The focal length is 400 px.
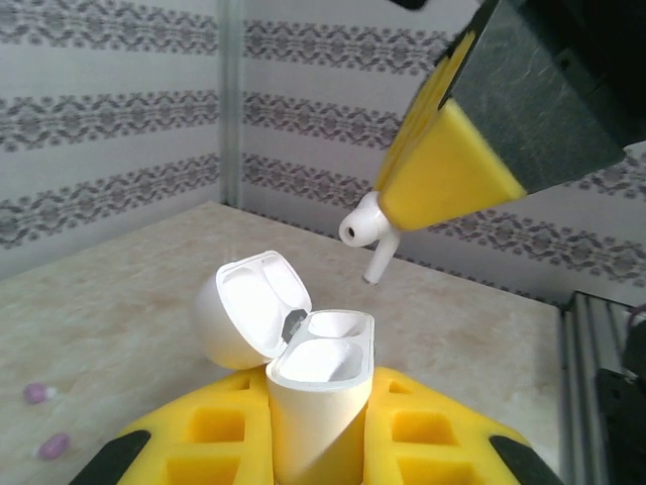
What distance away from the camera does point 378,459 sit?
0.057 meters

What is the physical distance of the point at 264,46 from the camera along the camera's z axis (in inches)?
30.99

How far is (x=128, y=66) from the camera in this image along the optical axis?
2.130 ft

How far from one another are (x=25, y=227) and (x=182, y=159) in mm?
316

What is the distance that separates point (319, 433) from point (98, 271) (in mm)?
620

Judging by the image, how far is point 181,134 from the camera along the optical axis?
789 millimetres

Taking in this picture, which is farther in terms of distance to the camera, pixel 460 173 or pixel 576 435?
pixel 576 435

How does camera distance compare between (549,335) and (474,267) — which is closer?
(549,335)

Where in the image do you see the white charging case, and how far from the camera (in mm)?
[315, 388], 70 mm

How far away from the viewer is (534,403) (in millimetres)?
431

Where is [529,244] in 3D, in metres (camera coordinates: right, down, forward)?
(0.363, -0.003, 0.672)

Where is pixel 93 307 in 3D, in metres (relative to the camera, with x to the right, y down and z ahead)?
(-0.292, 0.081, 0.516)

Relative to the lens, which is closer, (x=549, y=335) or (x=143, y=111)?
(x=549, y=335)

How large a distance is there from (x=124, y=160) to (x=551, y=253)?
74.8cm

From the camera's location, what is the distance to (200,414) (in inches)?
2.71

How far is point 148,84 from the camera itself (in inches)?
27.29

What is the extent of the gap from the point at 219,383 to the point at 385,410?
33 mm

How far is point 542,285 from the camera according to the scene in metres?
0.684
